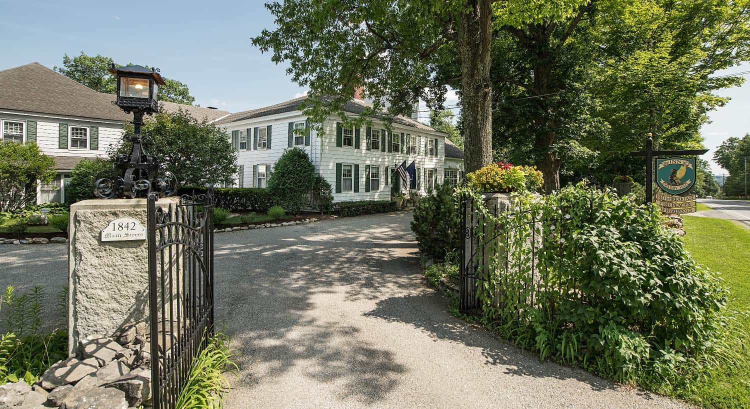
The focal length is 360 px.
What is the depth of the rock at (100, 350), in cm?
285.0
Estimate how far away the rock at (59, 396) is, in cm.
233.4
